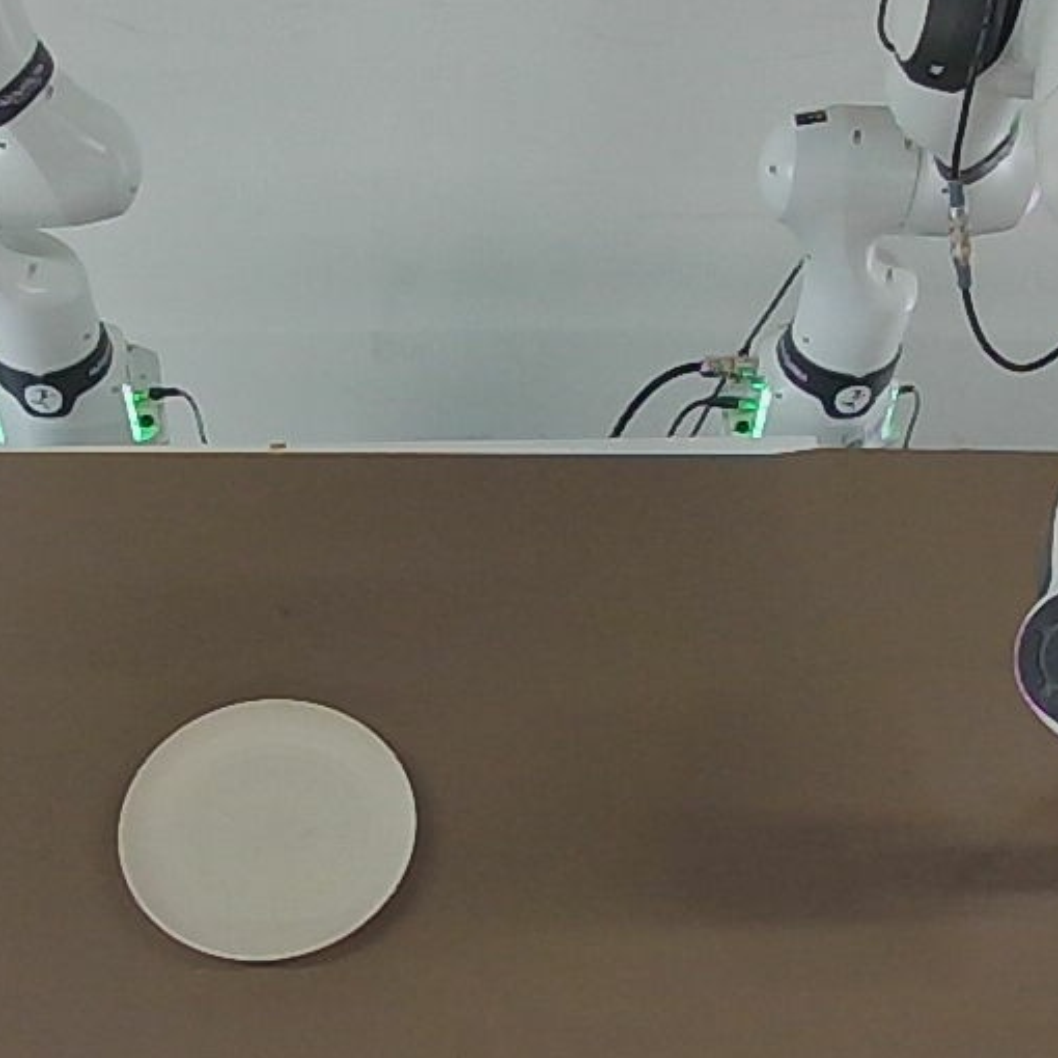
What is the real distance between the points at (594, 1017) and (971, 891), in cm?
31.2
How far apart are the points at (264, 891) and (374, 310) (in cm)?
114.6
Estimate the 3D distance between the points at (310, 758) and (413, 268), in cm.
102.3
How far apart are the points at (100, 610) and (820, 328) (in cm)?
75.2
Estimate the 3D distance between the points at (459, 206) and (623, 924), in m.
1.150
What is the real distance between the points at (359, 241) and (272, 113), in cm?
21.5
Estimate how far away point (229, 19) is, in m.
1.515
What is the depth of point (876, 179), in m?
1.117
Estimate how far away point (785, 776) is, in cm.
103.9
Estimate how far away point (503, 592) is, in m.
1.147
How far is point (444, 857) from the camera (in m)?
0.988
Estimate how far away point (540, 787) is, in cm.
103.0
